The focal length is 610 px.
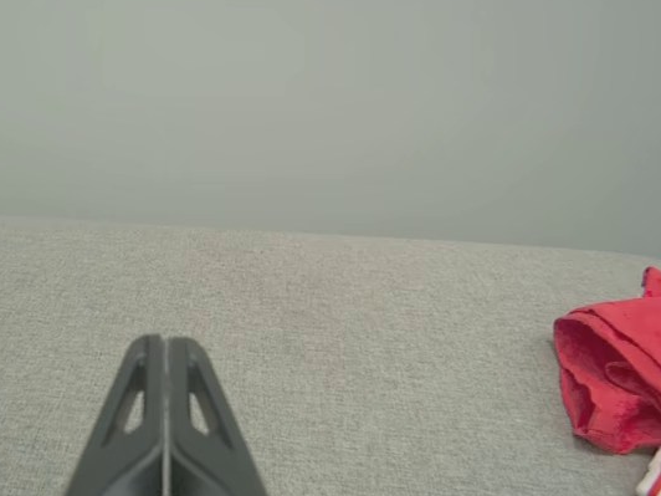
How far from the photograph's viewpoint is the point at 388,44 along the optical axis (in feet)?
2.088

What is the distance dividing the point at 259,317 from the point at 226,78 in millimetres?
357

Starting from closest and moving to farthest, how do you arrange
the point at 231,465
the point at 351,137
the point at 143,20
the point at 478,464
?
1. the point at 231,465
2. the point at 478,464
3. the point at 143,20
4. the point at 351,137

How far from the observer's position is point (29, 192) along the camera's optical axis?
0.677 meters

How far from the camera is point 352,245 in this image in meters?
0.476

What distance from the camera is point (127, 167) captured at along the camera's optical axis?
672 mm

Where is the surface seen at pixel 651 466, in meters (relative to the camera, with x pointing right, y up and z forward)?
(0.132, -0.093, 0.298)

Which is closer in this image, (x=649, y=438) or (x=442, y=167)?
(x=649, y=438)

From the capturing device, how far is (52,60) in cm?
60.7

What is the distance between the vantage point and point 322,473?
0.263 meters

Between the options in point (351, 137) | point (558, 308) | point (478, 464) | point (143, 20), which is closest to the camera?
point (478, 464)

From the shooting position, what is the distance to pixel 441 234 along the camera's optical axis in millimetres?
742

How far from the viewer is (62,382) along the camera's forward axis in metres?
0.278

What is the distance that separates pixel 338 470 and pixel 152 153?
490 millimetres

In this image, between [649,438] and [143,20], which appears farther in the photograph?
[143,20]

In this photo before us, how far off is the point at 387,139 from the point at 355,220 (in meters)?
0.094

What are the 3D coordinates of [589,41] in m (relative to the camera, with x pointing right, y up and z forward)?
(0.225, 0.185, 0.655)

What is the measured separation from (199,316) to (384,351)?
102mm

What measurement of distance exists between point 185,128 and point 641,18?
1.387ft

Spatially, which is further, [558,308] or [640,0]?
[640,0]

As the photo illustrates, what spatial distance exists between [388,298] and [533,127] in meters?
0.362

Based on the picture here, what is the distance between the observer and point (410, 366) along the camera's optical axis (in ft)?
1.117

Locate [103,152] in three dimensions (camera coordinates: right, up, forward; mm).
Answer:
(-249, 110, 661)
